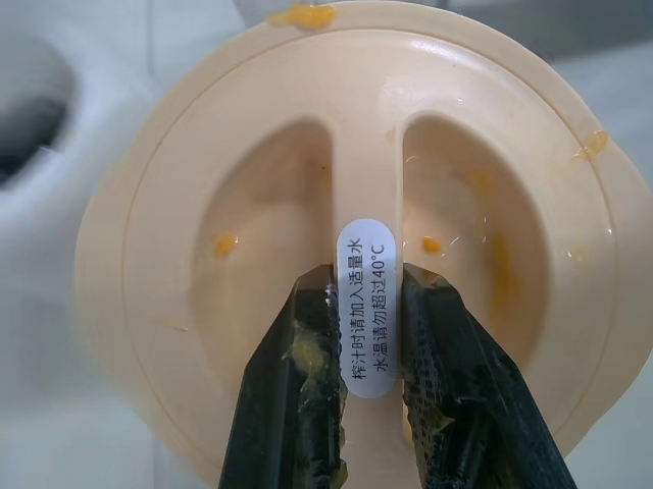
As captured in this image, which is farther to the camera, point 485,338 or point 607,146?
point 607,146

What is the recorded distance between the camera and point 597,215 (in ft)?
0.319

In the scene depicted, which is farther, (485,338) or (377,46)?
(377,46)

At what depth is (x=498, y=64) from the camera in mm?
100

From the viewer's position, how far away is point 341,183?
0.303 ft

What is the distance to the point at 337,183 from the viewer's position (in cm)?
9.2

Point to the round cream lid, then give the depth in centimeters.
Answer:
[357,204], 9.1 centimeters

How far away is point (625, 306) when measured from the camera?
0.316 ft

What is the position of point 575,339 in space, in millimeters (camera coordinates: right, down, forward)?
(61, 23, 97)

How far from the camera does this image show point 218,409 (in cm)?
9.8

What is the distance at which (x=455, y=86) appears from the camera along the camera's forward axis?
0.099 meters

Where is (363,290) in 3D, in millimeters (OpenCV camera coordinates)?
(9, 10, 89)

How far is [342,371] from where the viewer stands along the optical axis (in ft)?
0.294

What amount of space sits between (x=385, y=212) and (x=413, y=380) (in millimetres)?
36

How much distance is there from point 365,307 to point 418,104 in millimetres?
50

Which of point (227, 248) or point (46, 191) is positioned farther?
point (46, 191)

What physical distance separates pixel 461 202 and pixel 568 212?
0.026m

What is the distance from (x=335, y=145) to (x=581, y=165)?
0.202 feet
